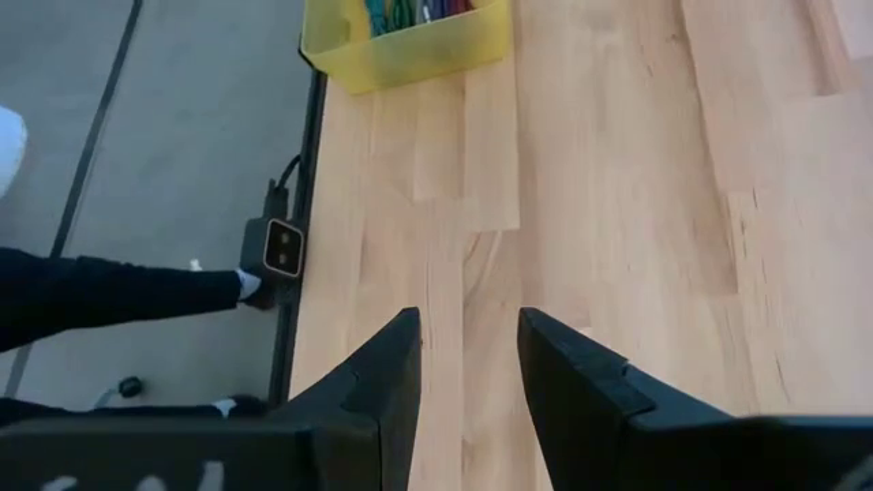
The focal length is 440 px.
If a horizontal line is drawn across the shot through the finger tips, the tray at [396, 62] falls above it.
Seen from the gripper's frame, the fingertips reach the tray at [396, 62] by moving 4.4 cm left, 7.4 cm up and 33.9 cm forward.
